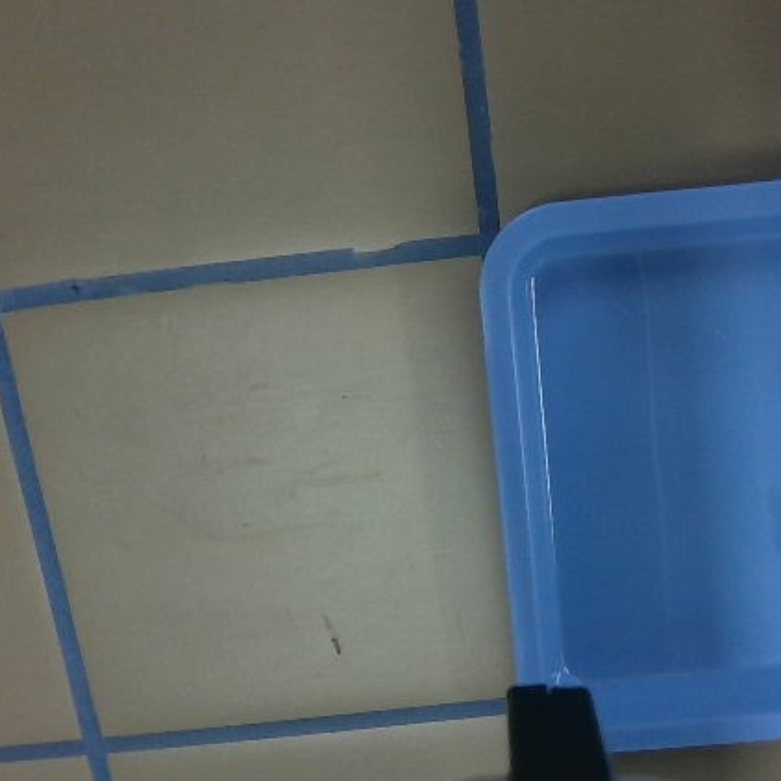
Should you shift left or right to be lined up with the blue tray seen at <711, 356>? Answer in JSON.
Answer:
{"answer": "right"}
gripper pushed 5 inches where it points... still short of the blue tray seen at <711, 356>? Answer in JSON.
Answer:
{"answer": true}
